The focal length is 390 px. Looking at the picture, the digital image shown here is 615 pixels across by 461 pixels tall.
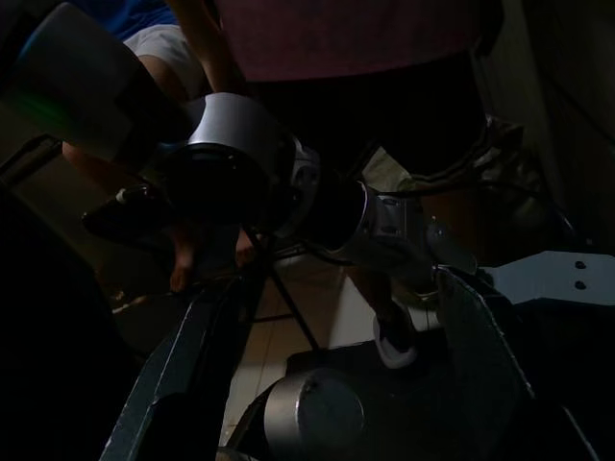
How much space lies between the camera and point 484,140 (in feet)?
1.974

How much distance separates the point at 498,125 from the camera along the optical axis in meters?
0.903

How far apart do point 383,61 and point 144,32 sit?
712 millimetres

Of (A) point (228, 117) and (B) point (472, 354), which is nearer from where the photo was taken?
(B) point (472, 354)

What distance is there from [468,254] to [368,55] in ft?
0.876

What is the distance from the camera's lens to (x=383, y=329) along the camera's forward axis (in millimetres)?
881

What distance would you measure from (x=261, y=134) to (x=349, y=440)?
0.801 feet

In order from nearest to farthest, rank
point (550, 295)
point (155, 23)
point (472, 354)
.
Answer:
point (472, 354) → point (550, 295) → point (155, 23)

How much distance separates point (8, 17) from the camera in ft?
0.548

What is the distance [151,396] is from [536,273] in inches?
11.37

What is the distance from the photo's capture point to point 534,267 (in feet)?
0.932

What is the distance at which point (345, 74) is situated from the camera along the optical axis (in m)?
0.484

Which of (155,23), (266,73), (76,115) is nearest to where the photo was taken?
(76,115)

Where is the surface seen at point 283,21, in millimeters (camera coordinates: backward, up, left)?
(-462, 243, 29)

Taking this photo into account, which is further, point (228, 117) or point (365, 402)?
point (365, 402)

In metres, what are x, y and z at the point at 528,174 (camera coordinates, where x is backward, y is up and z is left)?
(-0.901, 0.118, -0.514)

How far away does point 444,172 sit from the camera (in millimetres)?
601

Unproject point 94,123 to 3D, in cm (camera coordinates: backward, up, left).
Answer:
(-19.1, 5.0, 10.6)

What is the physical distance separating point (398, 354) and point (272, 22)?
2.395 ft

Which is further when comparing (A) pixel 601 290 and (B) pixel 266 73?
(B) pixel 266 73

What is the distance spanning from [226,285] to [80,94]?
150 mm

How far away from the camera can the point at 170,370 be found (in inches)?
2.78

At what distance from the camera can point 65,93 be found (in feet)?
0.594
